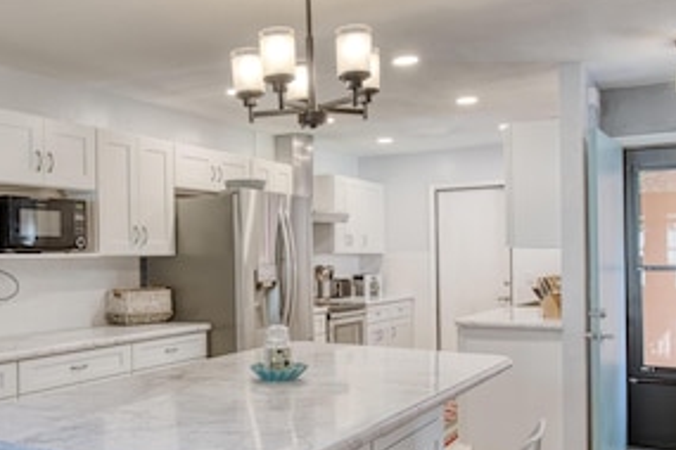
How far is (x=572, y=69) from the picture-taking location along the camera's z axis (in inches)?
172

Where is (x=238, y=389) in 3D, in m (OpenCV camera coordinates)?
(-0.33, 0.54, 2.34)

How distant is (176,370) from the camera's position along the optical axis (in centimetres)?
268

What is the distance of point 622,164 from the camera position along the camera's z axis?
5110mm

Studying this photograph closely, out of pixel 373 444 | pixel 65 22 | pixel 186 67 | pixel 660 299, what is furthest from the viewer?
pixel 660 299

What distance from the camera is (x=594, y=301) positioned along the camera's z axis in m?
4.24

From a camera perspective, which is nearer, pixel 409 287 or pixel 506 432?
pixel 506 432

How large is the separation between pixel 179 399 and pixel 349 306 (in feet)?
14.3

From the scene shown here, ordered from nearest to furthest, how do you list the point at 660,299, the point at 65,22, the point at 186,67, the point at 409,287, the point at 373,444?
the point at 373,444 → the point at 65,22 → the point at 186,67 → the point at 660,299 → the point at 409,287

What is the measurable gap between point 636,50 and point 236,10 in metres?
2.23

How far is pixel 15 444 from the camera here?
1.58 meters

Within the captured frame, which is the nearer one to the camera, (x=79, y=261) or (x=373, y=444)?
(x=373, y=444)

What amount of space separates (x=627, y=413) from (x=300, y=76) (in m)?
3.75

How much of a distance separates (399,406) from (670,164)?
3.69 meters

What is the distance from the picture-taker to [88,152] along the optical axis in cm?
412

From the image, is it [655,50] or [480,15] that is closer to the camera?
[480,15]

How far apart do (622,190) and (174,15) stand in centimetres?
325

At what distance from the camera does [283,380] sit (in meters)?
2.47

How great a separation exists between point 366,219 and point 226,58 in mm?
3648

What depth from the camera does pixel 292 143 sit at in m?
6.30

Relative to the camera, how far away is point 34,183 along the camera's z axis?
3782 millimetres

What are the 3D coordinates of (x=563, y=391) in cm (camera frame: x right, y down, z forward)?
(129, 98, 440)

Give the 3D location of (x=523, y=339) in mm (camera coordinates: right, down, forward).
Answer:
(1103, 707, 4564)
